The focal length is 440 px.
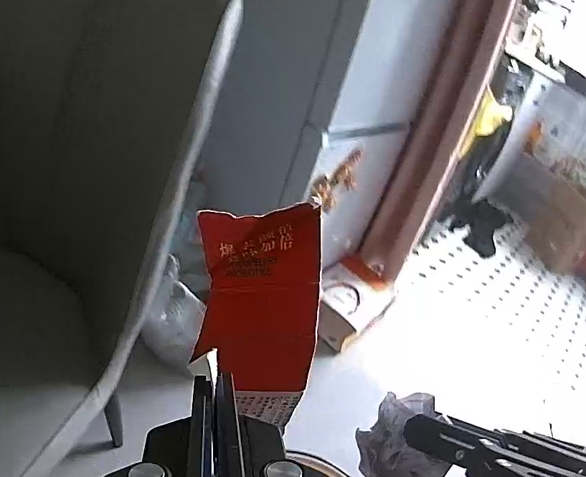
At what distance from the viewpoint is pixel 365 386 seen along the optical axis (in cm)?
114.3

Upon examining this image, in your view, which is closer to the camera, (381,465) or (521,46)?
(381,465)

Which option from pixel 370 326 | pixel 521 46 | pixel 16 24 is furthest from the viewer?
pixel 521 46

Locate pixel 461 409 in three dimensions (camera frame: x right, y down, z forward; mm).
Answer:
(526, 488, 1190)

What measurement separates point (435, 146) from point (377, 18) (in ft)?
1.645

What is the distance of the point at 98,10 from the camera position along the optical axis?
442 mm

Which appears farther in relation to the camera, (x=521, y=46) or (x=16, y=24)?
(x=521, y=46)

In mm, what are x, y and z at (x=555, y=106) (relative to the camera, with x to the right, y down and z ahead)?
(1710, -851, 2373)

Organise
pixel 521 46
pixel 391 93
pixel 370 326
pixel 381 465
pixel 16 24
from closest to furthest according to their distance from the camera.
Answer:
pixel 381 465 → pixel 16 24 → pixel 391 93 → pixel 370 326 → pixel 521 46

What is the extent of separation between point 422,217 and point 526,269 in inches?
46.90

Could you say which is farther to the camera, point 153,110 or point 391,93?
point 391,93

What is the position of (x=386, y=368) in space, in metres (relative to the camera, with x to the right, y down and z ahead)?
(0.281, 0.366, 1.221)

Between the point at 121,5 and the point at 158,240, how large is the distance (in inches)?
11.04

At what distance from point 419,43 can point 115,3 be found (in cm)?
73.7

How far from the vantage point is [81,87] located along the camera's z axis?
45.7 cm

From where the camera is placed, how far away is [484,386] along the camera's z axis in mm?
1292

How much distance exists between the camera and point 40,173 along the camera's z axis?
507 millimetres

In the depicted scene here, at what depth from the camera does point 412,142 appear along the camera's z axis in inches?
46.97

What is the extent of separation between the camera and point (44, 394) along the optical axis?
0.409 meters

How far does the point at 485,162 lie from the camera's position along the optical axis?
1778 millimetres

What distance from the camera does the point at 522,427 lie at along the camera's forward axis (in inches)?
47.54

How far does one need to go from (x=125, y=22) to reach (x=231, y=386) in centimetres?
44.9

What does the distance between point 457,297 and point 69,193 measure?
148.7cm
